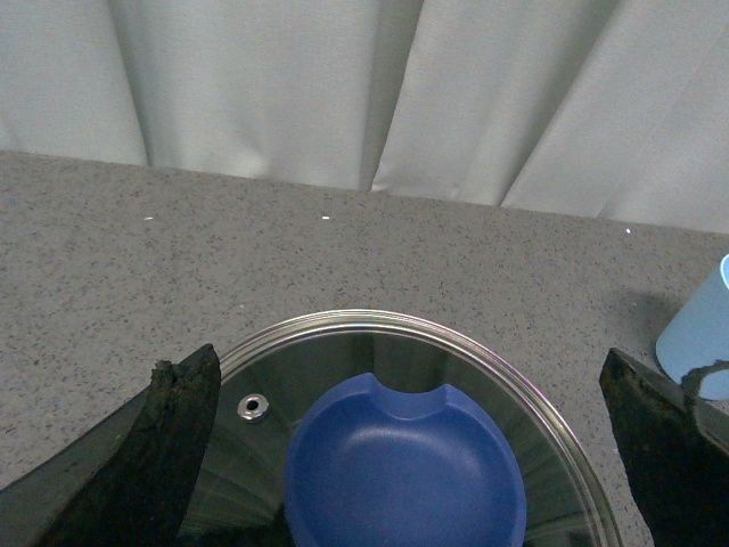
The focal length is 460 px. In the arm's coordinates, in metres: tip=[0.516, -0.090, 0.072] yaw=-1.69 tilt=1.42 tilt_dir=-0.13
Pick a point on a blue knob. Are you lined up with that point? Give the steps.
Blue knob: at (403, 478)
Going straight down, the gripper lands at: (391, 424)
Offset right in the image ≈ 0.003 m
Offset up in the image ≈ -0.012 m
Image right, in the arm's axes = (cos(yaw), sin(yaw)) = (cos(-1.69), sin(-1.69)) = (-0.119, -0.993)
Image up, in the arm's axes = (-sin(yaw), cos(yaw)) = (0.993, -0.119)
Move = offset right × image right + offset up × image up = 0.003 × (-0.119, -0.993) + (-0.012) × (0.993, -0.119) = (-0.012, -0.002) m
Goal = tip + move = (0.516, -0.090) + (-0.012, -0.002) = (0.504, -0.092) m
Length of the move = √((-0.012)² + (-0.002)²) = 0.012 m
Lined up (within 0.02 m)? 0.012 < 0.02, so yes
